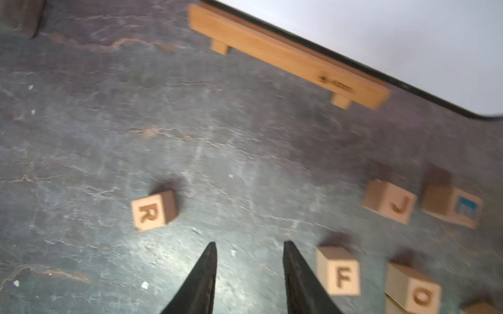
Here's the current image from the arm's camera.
[request] If the lettered cube seen at column 338, row 267 were pushed a little toward the right edge of the frame, would it get farther from the centre?
[reply] yes
[request] Left or right: which direction should I push the lettered cube seen at column 338, row 267 to widen its gap from the photo's centre line?
[reply] right
